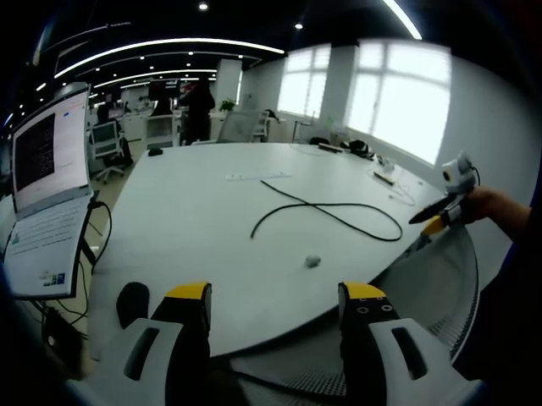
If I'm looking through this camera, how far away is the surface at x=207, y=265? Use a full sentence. Looking through the camera, the surface at x=207, y=265 is about 0.341 m away.
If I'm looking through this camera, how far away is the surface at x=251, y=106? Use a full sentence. Looking through the camera, the surface at x=251, y=106 is about 5.184 m away.
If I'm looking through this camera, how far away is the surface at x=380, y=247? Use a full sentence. Looking through the camera, the surface at x=380, y=247 is about 0.460 m away.
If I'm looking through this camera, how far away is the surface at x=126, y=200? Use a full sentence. Looking through the camera, the surface at x=126, y=200 is about 0.467 m away.
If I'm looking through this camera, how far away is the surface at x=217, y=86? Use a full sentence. Looking through the camera, the surface at x=217, y=86 is about 4.331 m away.
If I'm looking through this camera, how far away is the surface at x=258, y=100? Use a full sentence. Looking through the camera, the surface at x=258, y=100 is about 4.802 m away.
